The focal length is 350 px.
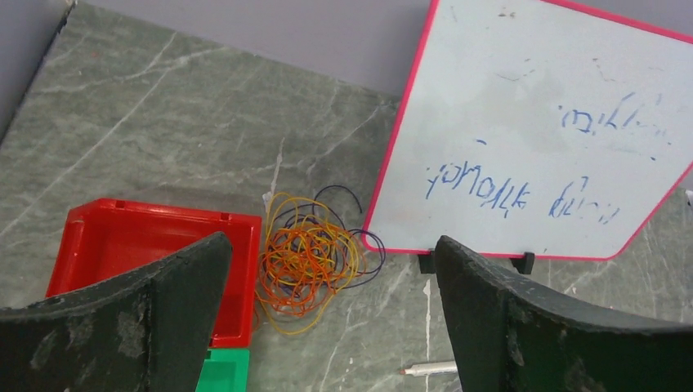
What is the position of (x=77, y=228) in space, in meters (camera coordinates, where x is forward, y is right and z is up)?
(0.318, -0.244, -0.027)

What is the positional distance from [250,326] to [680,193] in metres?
0.88

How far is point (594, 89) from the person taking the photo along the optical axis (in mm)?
365

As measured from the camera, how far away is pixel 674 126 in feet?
1.35

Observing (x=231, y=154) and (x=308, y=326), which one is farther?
(x=231, y=154)

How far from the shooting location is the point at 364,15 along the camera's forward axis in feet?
1.41

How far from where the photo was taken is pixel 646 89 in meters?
0.38

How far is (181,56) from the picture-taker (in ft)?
1.50

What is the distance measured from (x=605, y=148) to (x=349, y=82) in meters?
0.34

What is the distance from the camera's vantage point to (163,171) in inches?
15.96

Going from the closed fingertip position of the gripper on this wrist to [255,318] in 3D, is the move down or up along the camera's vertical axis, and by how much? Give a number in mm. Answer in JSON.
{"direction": "down", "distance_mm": 115}

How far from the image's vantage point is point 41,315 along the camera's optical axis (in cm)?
6.1

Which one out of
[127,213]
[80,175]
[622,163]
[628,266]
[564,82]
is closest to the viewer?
[127,213]

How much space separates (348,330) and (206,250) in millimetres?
329

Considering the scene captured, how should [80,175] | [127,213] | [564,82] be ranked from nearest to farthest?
[127,213]
[564,82]
[80,175]

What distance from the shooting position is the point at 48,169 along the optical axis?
14.52 inches

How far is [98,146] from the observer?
15.40 inches

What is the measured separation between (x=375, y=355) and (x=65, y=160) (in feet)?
1.34

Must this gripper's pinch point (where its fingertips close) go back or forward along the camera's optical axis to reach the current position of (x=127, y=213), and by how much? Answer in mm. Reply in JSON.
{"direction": "forward", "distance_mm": 167}

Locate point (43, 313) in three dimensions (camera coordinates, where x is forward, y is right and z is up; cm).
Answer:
(6.4, -5.5, -2.1)

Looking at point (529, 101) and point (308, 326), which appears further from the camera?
point (308, 326)

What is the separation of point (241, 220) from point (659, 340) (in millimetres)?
325

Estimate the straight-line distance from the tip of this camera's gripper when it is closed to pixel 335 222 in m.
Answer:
0.30

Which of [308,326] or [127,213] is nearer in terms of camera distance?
[127,213]

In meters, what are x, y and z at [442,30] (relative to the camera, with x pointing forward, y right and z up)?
(0.304, 0.084, 0.145)

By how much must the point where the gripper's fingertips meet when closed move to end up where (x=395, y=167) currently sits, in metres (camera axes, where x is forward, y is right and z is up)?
(0.224, 0.059, 0.049)
